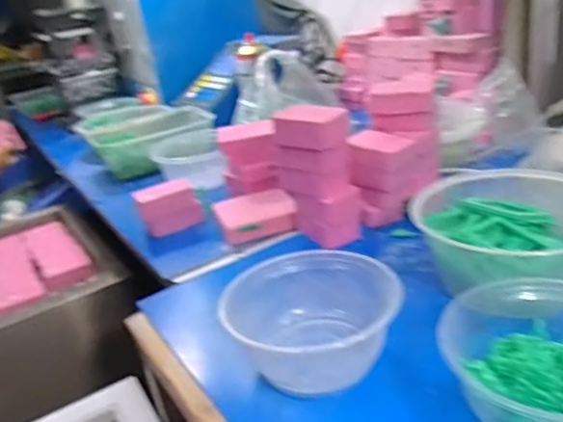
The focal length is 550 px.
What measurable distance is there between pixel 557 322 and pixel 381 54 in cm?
71.1

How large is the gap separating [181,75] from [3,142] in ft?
1.434

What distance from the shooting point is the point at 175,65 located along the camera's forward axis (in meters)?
1.215

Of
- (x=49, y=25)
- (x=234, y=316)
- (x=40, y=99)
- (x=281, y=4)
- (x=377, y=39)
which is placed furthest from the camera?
(x=40, y=99)

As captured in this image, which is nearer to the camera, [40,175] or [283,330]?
[283,330]

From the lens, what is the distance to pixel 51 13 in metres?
1.215

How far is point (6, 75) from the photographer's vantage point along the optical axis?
245.8cm

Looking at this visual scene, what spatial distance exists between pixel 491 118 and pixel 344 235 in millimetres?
345

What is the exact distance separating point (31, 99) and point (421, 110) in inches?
49.53

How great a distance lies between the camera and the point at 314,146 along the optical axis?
21.62 inches

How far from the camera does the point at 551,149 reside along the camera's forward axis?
0.659 metres

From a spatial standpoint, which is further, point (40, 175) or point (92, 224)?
point (40, 175)

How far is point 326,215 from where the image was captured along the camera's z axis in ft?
1.910

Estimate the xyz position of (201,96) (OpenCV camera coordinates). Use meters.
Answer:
(-0.161, -0.231, 1.115)

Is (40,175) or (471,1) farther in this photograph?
(40,175)

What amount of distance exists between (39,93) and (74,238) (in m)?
0.683

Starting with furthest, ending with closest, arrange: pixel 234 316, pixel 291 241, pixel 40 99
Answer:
1. pixel 40 99
2. pixel 291 241
3. pixel 234 316

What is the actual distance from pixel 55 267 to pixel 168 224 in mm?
319

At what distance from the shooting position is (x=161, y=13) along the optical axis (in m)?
1.138

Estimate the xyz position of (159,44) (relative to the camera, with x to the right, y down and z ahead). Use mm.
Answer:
(-257, -350, 1160)

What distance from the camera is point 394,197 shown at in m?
0.621

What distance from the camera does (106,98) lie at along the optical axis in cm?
128.8

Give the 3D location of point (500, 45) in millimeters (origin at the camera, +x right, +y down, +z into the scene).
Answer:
(331, -250, 832)
